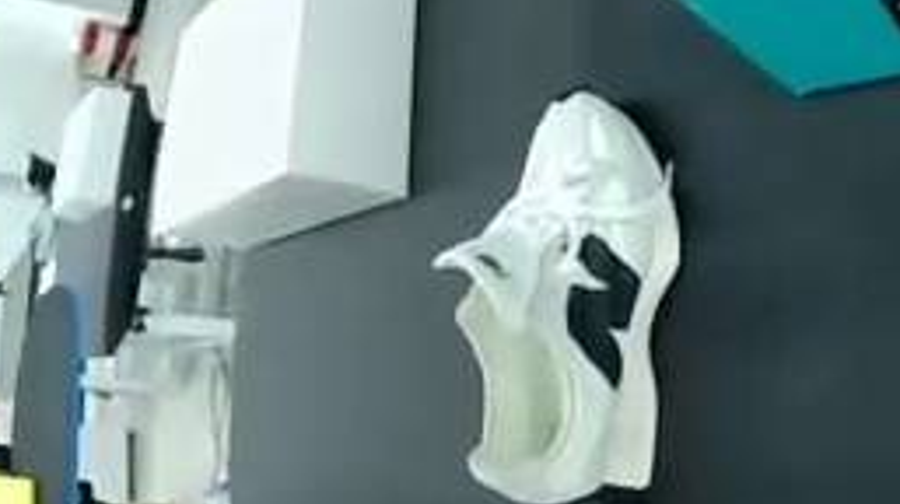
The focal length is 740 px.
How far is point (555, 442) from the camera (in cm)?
45.1
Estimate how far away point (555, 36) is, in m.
0.598
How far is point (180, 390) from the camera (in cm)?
321.6
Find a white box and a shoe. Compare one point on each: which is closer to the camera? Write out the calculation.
White box: at (295, 68), depth ≈ 64.6 cm
Shoe: at (576, 260), depth ≈ 46.5 cm
Depths: 46.5 < 64.6
Closer to the camera: shoe
